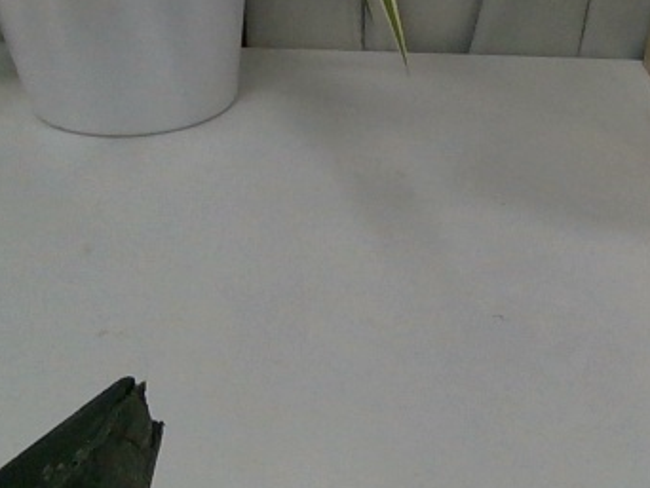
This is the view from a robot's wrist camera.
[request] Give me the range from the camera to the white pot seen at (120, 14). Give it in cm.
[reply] ~44.3 cm
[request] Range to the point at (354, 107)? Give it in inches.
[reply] ~21.5 in
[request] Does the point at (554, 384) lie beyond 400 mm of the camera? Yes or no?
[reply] no
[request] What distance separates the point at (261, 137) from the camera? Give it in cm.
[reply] ~50.4 cm
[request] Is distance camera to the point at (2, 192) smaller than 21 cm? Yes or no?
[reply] no
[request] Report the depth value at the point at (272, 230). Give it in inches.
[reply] ~16.1 in
